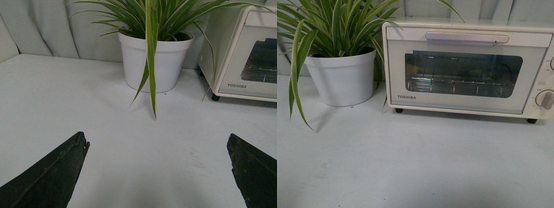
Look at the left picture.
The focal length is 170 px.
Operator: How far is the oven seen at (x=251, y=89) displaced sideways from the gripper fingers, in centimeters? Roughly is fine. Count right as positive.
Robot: 23
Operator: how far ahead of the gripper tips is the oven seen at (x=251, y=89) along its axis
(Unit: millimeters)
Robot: 251
